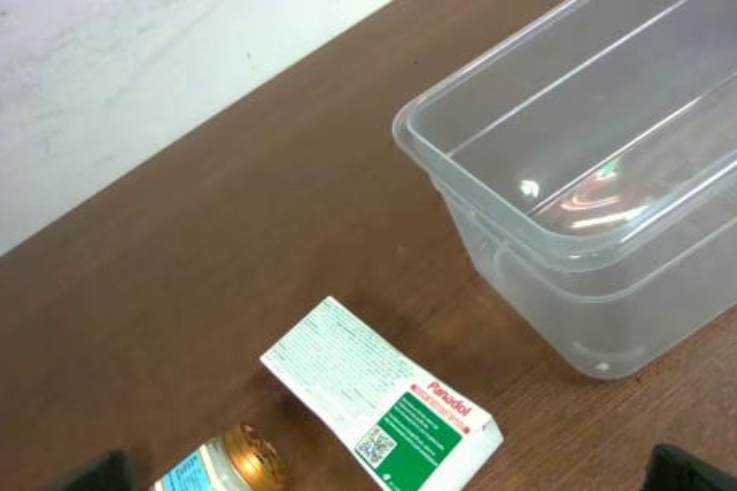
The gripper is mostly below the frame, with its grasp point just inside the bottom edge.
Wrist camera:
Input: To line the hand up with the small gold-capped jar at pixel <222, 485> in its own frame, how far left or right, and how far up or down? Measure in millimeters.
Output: left 73 / down 101
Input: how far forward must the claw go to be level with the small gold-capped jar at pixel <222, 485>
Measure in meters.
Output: 0.092
